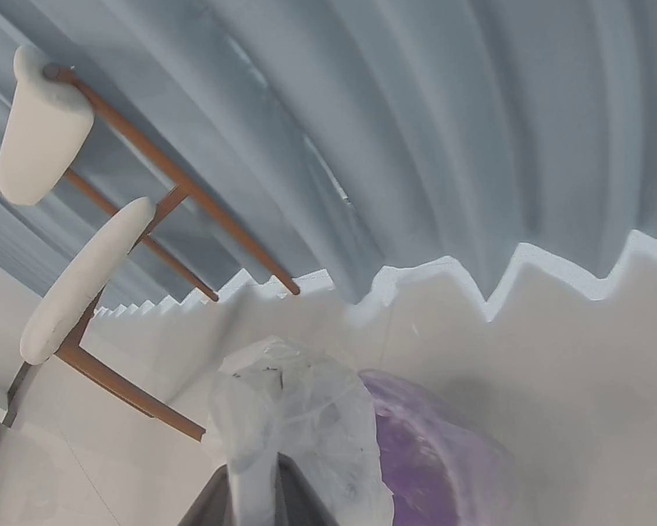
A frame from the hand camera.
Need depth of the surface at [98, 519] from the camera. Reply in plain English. 19.4 inches or so.
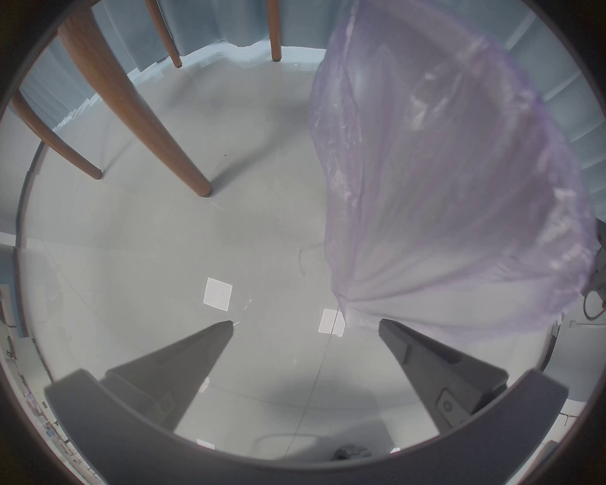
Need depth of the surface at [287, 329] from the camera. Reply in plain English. 8.8 inches or so.
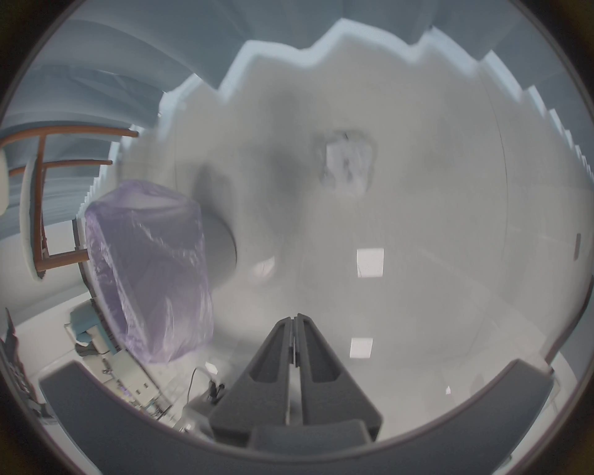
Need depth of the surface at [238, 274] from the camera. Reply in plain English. 14.2 inches or so.
